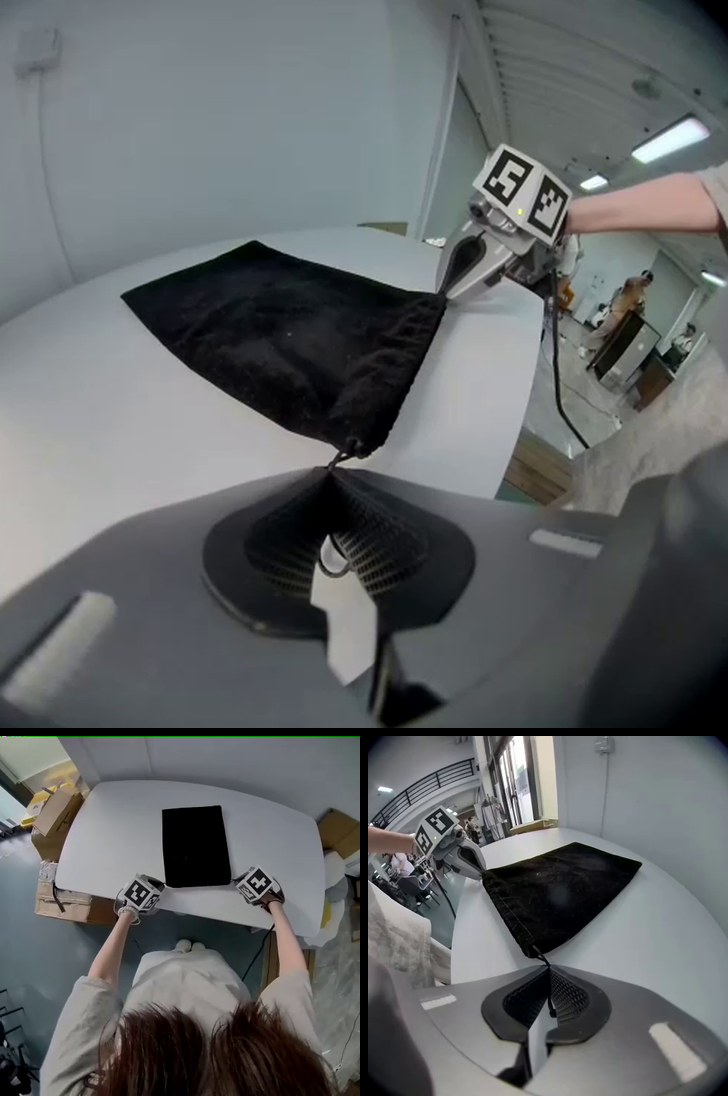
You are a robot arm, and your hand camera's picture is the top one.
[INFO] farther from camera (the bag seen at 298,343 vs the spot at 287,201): The spot at 287,201.
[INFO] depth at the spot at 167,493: 8.3 centimetres.
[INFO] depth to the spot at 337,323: 21.7 centimetres.
